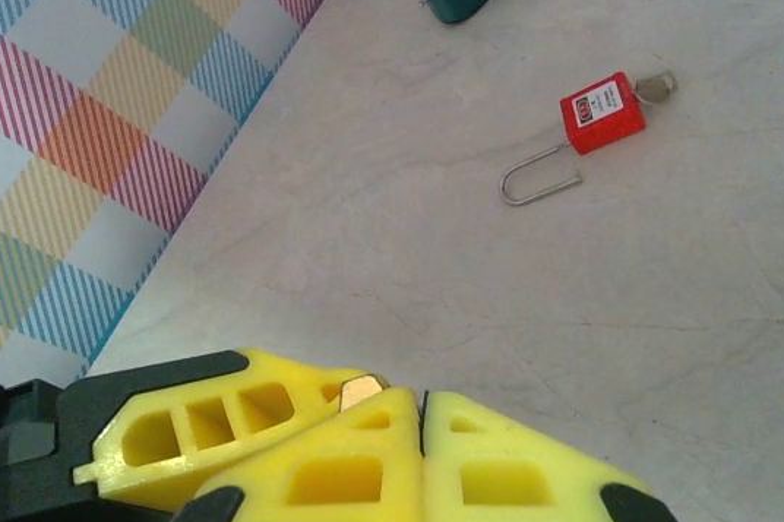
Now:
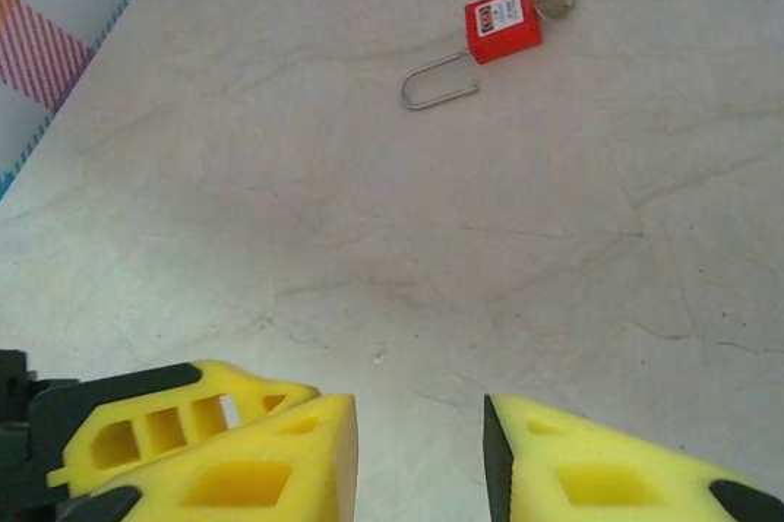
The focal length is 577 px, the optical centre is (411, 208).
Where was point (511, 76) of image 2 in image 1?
[616, 164]
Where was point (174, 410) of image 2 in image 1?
moved
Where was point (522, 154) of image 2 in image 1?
[639, 241]
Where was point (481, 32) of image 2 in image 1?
[581, 123]
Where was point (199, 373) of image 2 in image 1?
moved
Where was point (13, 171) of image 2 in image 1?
[134, 291]
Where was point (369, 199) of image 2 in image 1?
[476, 299]
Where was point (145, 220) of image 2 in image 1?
[251, 331]
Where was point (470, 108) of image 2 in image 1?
[575, 199]
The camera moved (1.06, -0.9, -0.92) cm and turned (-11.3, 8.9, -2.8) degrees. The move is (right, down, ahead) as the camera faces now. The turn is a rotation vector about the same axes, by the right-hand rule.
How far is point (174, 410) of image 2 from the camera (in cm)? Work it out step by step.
In image 1: it moved, so can't triangulate
Depth by eye: about 14.9 cm
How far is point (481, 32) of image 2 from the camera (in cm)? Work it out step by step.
In image 1: (581, 123)
Lens distortion: small
Without the rotation = (581, 123) rotated by (11.3, -8.9, 2.8) degrees = (499, 13)
Shift in y = 13 - 32 = -19 px
Pixels from centre = 13 - 208 = -195 px
Depth = (focal length * move down - pixels from centre * move ahead) / shift = (577 * (-0.9) - (-195) * (-0.92)) / (-19) = (-519.3 - 179.4) / (-19) = -698.7 / (-19) = 36.8 cm
